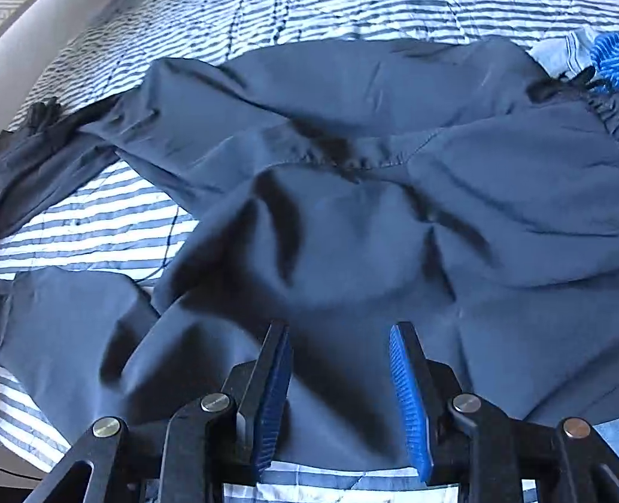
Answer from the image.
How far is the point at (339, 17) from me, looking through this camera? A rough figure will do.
41 cm or so.

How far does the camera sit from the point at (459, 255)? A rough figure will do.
The camera is 20 cm from the point at (459, 255).

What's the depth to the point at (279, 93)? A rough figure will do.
35 cm.

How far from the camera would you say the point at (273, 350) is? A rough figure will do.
It's roughly 10 cm from the lens.

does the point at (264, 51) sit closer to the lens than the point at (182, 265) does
no

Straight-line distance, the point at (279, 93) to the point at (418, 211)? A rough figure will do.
~21 cm

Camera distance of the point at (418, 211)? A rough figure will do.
Roughly 22 cm.

